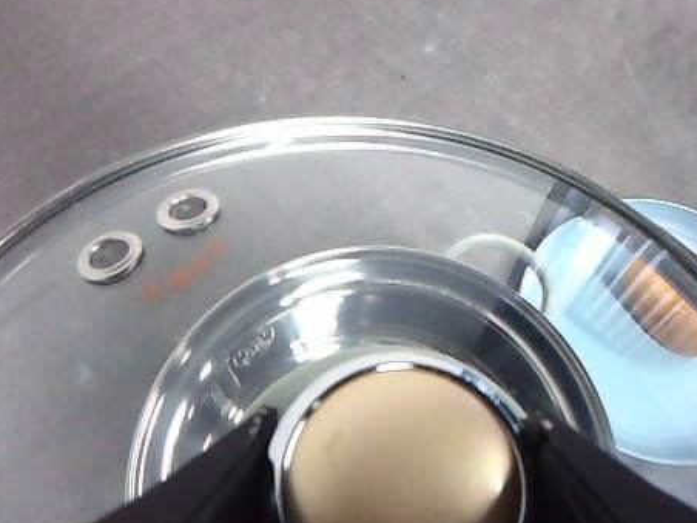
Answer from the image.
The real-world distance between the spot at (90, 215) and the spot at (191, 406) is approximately 0.056 meters.
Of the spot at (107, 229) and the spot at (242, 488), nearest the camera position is the spot at (242, 488).
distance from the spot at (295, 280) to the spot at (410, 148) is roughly 0.050 meters
